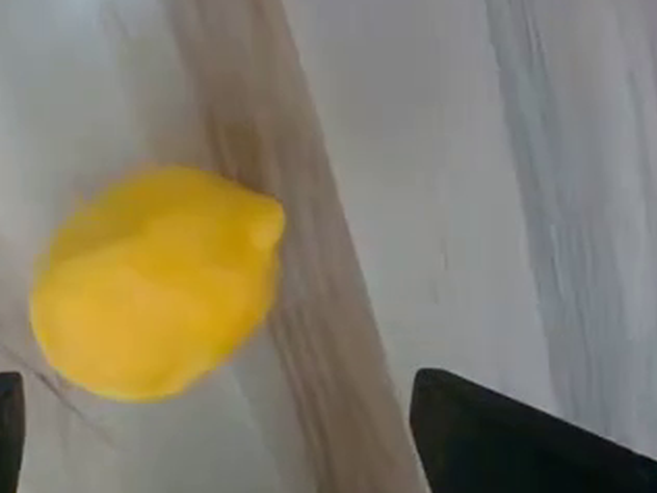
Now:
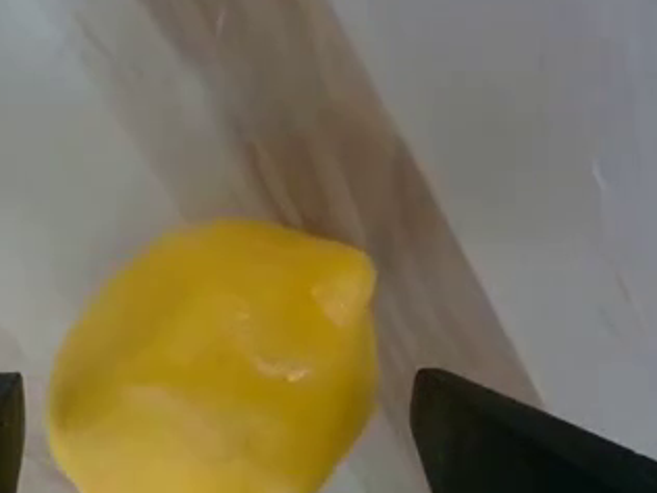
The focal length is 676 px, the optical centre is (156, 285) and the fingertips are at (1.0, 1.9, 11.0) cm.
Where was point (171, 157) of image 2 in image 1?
[153, 113]
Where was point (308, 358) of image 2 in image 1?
[235, 271]
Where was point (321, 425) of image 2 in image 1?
[231, 320]
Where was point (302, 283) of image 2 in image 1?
[240, 219]
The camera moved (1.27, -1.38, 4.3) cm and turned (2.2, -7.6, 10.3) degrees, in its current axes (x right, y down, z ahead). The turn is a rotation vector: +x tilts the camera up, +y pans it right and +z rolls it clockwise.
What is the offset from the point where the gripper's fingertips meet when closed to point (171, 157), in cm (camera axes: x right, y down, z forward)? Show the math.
Match in image 1: (153, 113)
Lens distortion: small
With the camera's turn undone = (153, 113) rotated by (-2.2, 7.6, -10.3) degrees = (214, 135)
Shift in x = 214 - 171 = 43 px
Pixels from centre = 214 - 156 = 58 px
Depth = (focal length · move right - pixels from centre · move ahead) / shift = (676 · 1.27 - 58 · 4.3) / 43 = (858.52 - 249.4) / 43 = 609.12 / 43 = 14.2 cm
Right of the camera = (x - centre x) · depth / focal length = (171 - 156) · 14.2 / 676 = 0.3 cm
Down from the camera = (y - centre y) · depth / focal length = (157 - 285) · 14.2 / 676 = -2.7 cm
Offset = (right, down, depth) - fingertips = (0.3, -2.7, 14.2) - (1.0, 1.9, 11.0) = (-0.7, -4.6, 3.2) cm
Between the fingers? no
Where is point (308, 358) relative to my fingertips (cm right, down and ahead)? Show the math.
Match in image 1: (235, 271)
Lens distortion: small
With the camera's turn undone = (235, 271) rotated by (-2.2, 7.6, -10.3) degrees = (326, 274)
Shift in y = 274 - 358 = -84 px
Pixels from centre = 274 - 285 = -11 px
Depth = (focal length · move down - pixels from centre · move ahead) / shift = (676 · (-1.38) - (-11) · 4.3) / (-84) = (-932.88 - (-47.3)) / (-84) = -885.58 / (-84) = 10.5 cm
Right of the camera = (x - centre x) · depth / focal length = (308 - 156) · 10.5 / 676 = 2.4 cm
Down from the camera = (y - centre y) · depth / focal length = (358 - 285) · 10.5 / 676 = 1.1 cm
Offset = (right, down, depth) - fingertips = (2.4, 1.1, 10.5) - (1.0, 1.9, 11.0) = (1.4, -0.8, -0.5) cm
Between the fingers? yes
